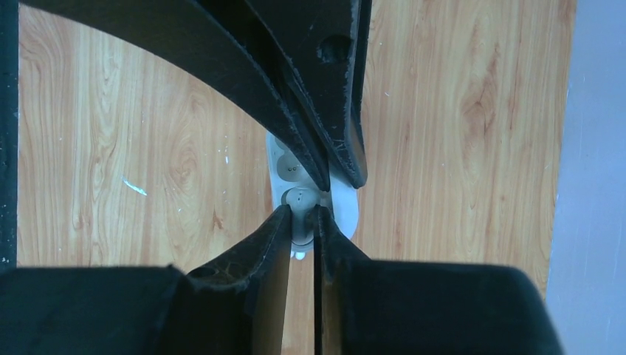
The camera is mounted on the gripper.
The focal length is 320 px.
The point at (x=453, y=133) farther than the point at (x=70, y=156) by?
10.0 cm farther.
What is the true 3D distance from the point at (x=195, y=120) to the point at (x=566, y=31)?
Estimated: 54.5 cm.
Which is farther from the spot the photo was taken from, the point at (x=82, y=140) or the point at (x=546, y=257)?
The point at (x=546, y=257) is further away.
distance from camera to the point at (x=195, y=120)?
Roughly 36.3 cm.
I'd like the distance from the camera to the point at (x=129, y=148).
Around 35.0 cm.
